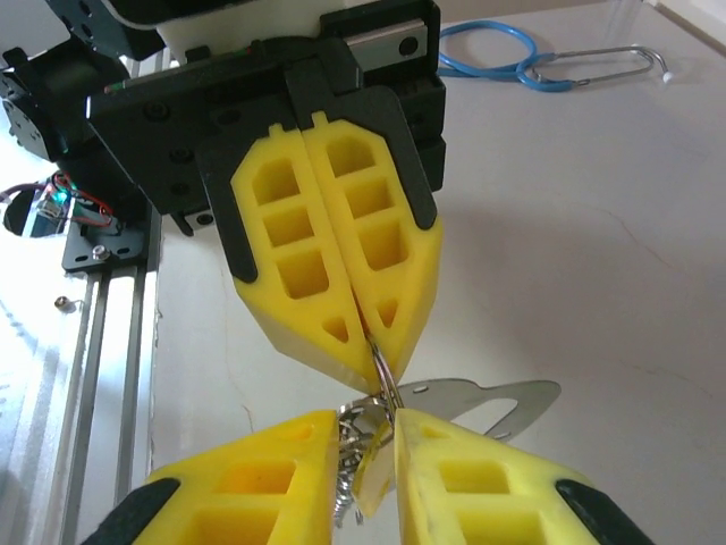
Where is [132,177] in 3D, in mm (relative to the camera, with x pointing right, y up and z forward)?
(-68, 28, 131)

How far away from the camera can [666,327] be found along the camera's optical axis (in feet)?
1.099

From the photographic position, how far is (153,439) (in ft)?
0.961

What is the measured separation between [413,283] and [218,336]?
0.882ft

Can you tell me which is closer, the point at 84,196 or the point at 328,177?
the point at 328,177

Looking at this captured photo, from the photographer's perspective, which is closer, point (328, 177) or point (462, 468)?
point (462, 468)

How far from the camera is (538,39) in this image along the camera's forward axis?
1.998ft

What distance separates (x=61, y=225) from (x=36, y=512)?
0.254 m

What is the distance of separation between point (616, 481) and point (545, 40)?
0.567 metres

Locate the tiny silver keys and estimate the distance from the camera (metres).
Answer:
(348, 445), 0.121 metres

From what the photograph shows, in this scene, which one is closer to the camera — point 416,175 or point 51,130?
point 416,175

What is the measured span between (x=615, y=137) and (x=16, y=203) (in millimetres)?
618

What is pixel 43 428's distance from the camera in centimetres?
29.8

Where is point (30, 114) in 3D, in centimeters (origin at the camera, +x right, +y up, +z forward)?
(-23.6, 11.3, 31.5)

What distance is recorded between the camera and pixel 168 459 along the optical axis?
0.285 m

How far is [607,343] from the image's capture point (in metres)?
0.328

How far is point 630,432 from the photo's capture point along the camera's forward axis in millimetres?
289

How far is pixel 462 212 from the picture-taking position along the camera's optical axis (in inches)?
16.26
